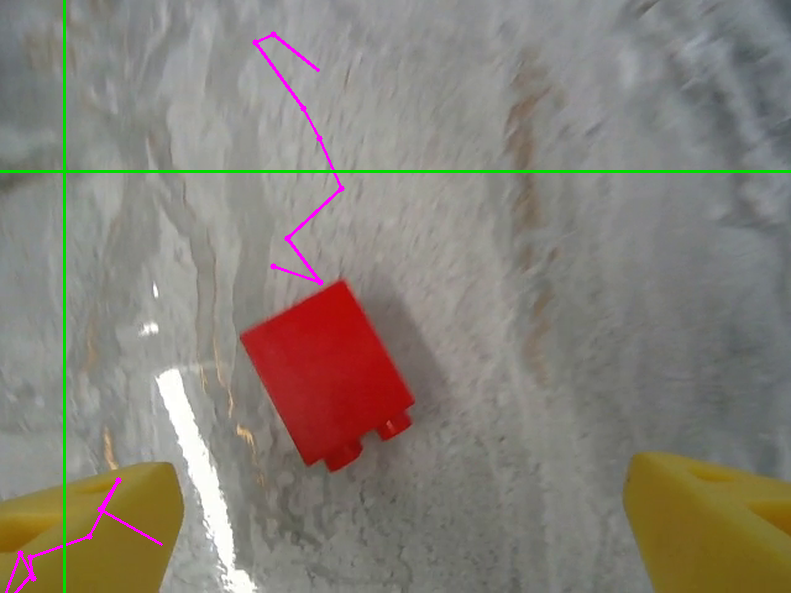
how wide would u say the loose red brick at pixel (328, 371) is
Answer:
About 3.1 centimetres across.
